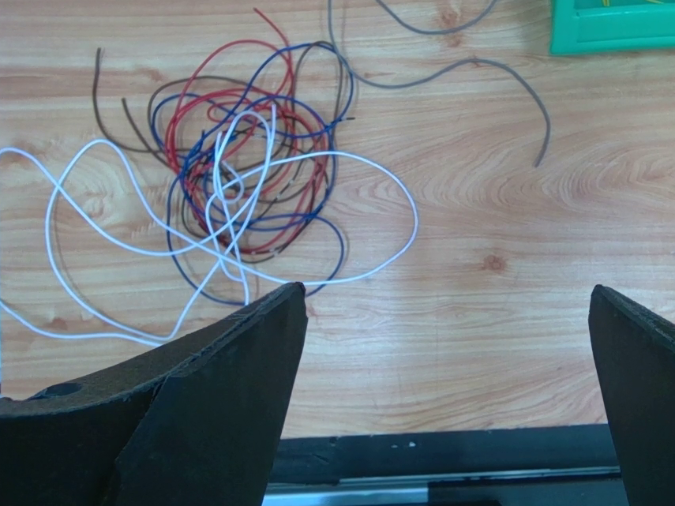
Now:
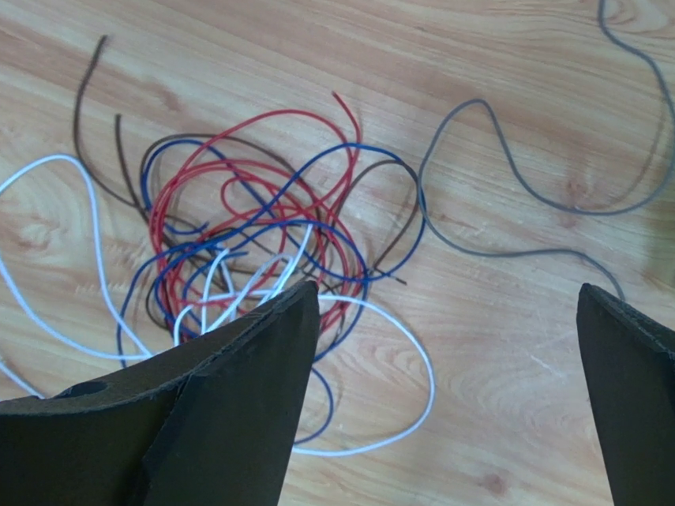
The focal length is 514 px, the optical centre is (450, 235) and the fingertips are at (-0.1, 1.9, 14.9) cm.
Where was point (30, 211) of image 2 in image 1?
[84, 191]
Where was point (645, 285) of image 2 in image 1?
[531, 63]
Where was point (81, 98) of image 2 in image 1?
[96, 98]
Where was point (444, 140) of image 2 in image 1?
[345, 23]
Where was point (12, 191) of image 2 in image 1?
[68, 181]
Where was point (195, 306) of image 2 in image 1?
[214, 198]
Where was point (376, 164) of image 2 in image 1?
[303, 55]
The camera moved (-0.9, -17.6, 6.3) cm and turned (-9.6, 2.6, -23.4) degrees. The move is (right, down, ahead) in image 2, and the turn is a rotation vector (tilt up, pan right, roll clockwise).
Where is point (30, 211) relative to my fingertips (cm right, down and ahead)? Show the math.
Same point in image 1: (84, 191)
Lens distortion: small
Corrected for the turn = (84, 191) rotated by (9.6, -2.6, 23.4) degrees = (97, -61)
Shift in y = -61 - 211 = -272 px
Pixels from centre = -61 - 235 = -296 px
Depth = (focal length × move down - pixels from centre × move ahead) / shift = (514 × (-17.6) - (-296) × 6.3) / (-272) = (-9046.4 - (-1864.8)) / (-272) = -7181.6 / (-272) = 26.4 cm
Right of the camera ≈ -21.9 cm
Down from the camera ≈ -1.2 cm
Offset = (right, down, depth) - fingertips = (-21.9, -1.2, 26.4) - (-0.1, 1.9, 14.9) = (-21.8, -3.1, 11.5) cm
Is that point where the fingertips would close? no
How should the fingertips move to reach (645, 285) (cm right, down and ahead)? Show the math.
Same point in image 1: (531, 63)
Lens distortion: small
Corrected for the turn = (531, 63) rotated by (9.6, -2.6, 23.4) degrees = (595, 11)
Shift in y = 11 - 285 = -274 px
Pixels from centre = 11 - 235 = -224 px
Depth = (focal length × move down - pixels from centre × move ahead) / shift = (514 × (-17.6) - (-224) × 6.3) / (-274) = (-9046.4 - (-1411.2)) / (-274) = -7635.2 / (-274) = 27.9 cm
Right of the camera = (x - centre x) × depth / focal length = (645 - 450) × 27.9 / 514 = 10.6 cm
Down from the camera = (y - centre y) × depth / focal length = (285 - 235) × 27.9 / 514 = 2.7 cm
Offset = (right, down, depth) - fingertips = (10.6, 2.7, 27.9) - (-0.1, 1.9, 14.9) = (10.7, 0.8, 13.0) cm
Is that point where the fingertips would close? no
